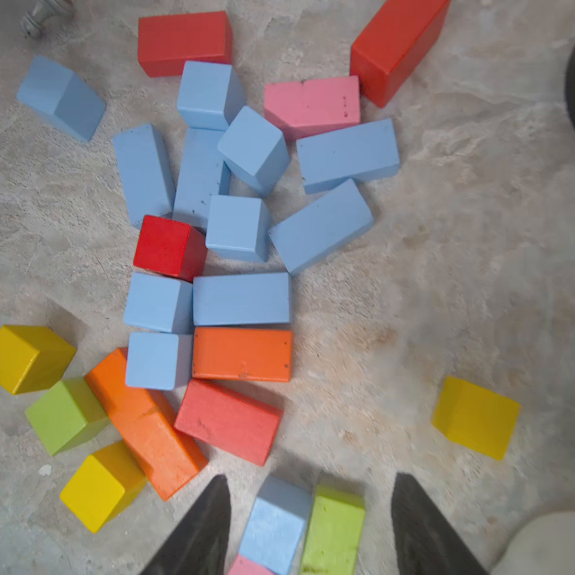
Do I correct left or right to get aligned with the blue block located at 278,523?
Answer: left
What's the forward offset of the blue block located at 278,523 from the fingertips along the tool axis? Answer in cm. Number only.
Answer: 4.5
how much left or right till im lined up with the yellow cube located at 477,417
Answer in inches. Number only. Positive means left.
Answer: -3.4
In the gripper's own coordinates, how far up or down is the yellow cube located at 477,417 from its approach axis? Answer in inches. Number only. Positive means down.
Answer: 1.4
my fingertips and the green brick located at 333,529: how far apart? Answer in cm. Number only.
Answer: 11.6
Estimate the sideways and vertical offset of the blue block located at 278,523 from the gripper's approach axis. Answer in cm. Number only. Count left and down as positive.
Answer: 1.9, 9.0
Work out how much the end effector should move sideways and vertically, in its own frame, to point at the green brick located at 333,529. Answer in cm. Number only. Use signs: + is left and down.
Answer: -1.2, 10.4
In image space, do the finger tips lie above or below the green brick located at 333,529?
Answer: above
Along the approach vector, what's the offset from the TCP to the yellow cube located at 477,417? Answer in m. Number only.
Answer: 0.065
